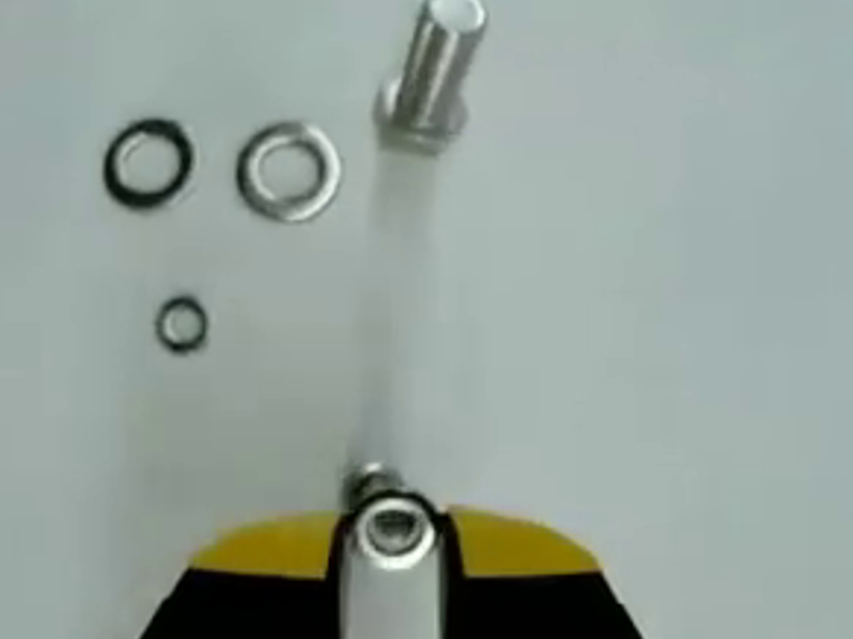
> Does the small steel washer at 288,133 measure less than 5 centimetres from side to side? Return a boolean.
True
